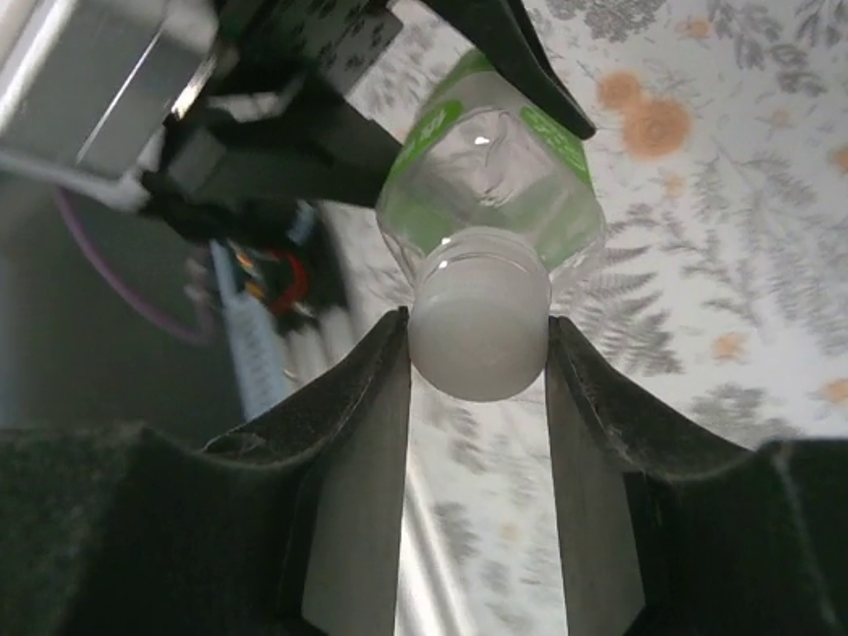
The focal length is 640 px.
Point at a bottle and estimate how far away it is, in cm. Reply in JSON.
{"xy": [476, 246], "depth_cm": 15.1}
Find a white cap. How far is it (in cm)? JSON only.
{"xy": [479, 316], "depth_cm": 13.9}
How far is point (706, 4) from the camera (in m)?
0.444
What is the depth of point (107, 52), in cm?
10.5
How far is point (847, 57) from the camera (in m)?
0.391
